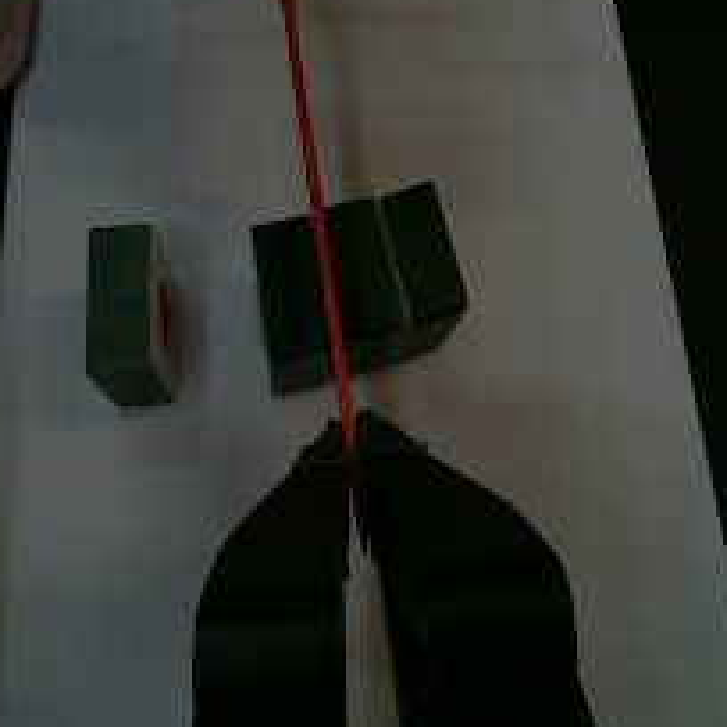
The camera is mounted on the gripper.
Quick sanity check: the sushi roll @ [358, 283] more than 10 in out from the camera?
No
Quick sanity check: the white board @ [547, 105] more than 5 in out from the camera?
Yes
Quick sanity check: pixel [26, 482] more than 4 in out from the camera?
Yes
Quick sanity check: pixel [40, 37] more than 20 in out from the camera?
No
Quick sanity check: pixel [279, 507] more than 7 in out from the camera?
No
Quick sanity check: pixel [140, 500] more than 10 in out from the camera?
No
